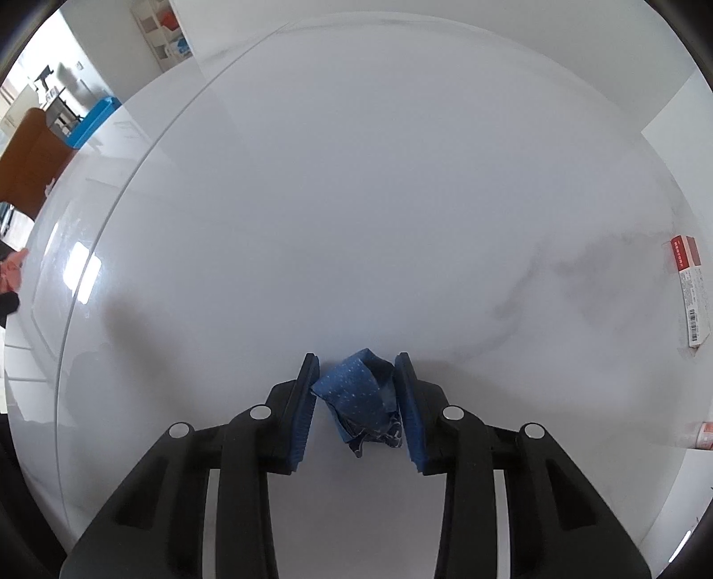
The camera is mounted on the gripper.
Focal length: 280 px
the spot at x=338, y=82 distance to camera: 17.5 cm.
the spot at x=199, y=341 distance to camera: 13.2 cm.
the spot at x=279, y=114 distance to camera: 16.7 cm.
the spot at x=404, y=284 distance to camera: 13.9 cm.
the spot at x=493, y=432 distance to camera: 7.2 cm.
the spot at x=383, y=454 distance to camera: 12.0 cm.
